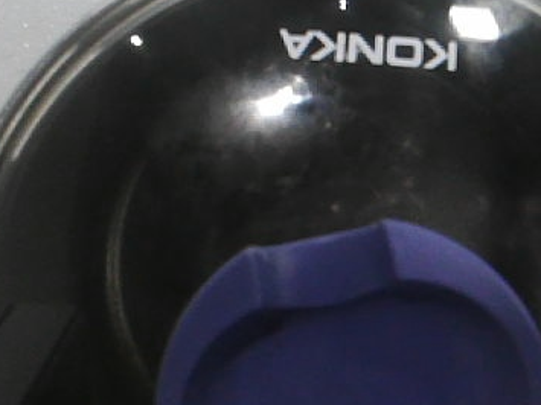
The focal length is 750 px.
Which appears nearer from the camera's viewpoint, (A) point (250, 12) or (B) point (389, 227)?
(B) point (389, 227)

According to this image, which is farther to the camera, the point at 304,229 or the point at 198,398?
the point at 304,229

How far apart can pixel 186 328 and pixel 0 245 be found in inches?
2.68

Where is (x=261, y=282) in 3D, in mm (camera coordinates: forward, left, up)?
(109, 1, -12)

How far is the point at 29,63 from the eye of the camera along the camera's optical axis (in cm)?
24.8

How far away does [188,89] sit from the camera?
163 mm

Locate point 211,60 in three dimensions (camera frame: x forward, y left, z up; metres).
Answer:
(0.160, 0.013, 0.030)

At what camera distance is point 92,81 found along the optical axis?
0.522 feet

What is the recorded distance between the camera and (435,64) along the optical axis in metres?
0.156

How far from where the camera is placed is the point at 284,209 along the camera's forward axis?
166 mm

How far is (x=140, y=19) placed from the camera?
0.156 metres

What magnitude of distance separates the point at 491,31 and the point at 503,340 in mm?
71

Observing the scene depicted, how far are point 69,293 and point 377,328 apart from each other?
82 mm

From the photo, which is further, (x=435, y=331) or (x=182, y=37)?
(x=182, y=37)

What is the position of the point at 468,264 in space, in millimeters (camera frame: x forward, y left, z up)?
(108, -29, -9)

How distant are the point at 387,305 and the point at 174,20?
7.9 cm

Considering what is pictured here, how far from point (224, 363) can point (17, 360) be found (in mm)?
28

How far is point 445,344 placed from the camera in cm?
11.1

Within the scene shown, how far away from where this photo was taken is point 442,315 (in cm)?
11.0

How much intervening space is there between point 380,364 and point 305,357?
1.1cm

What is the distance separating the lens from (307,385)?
0.372 feet
